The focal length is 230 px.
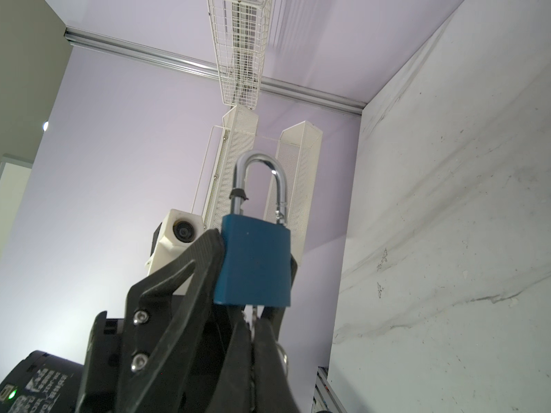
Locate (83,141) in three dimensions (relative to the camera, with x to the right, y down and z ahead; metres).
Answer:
(-0.569, -0.179, 0.623)

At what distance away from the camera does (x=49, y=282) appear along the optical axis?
1.857 feet

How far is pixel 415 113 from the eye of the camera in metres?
0.48

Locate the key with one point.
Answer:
(253, 310)

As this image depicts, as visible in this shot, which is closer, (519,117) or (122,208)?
(519,117)

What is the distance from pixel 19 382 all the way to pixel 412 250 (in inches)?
18.81

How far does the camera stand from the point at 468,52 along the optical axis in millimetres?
380

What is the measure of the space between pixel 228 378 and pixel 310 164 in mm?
537

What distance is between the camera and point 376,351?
445mm

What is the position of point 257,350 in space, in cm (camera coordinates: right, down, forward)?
(-0.6, 4.3, 7.6)

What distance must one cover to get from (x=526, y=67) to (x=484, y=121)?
60mm

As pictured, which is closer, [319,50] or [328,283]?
[319,50]

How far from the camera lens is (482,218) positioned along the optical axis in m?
0.31

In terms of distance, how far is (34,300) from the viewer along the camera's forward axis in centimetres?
55.6

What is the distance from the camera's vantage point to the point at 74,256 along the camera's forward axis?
583mm

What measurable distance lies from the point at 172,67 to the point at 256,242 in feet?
2.56

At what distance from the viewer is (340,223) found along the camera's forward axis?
0.71 metres

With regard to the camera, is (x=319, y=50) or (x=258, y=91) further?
(x=319, y=50)
